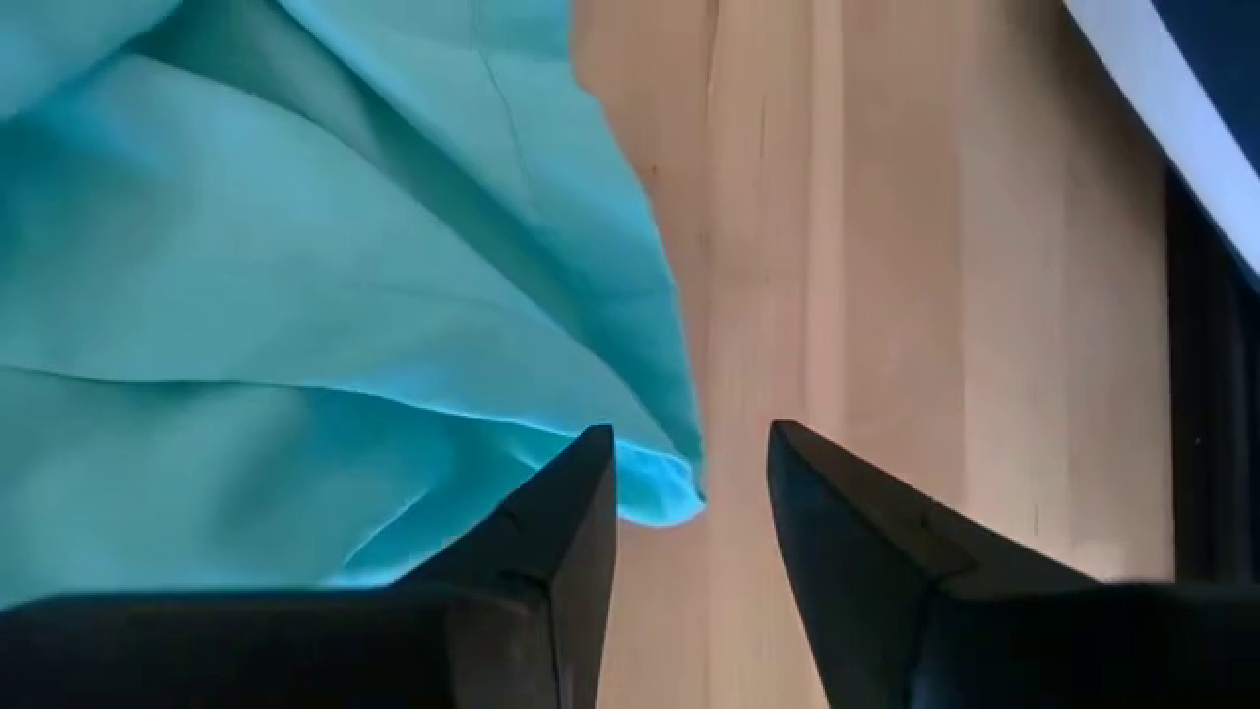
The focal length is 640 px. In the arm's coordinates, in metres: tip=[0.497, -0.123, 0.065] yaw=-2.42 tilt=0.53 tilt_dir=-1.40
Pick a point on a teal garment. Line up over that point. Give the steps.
Teal garment: at (339, 302)
Going straight down, the gripper lands at: (595, 444)
Gap right in the picture ≈ -0.065 m
Gap up in the picture ≈ 0.035 m
Picture right, in the arm's axes = (cos(yaw), sin(yaw)) = (cos(-2.42), sin(-2.42)) = (-0.751, -0.661)
Picture up, in the arm's axes = (-sin(yaw), cos(yaw)) = (0.661, -0.751)
Move = gap right × picture right + gap up × picture up = -0.065 × (-0.751, -0.661) + 0.035 × (0.661, -0.751) = (0.072, 0.017) m
New position = tip + move = (0.497, -0.123) + (0.072, 0.017) = (0.569, -0.106) m
Length of the move = √(0.072² + 0.017²) = 0.074 m
Already lined up (within 0.02 m)? 0.074 ≥ 0.02, so no
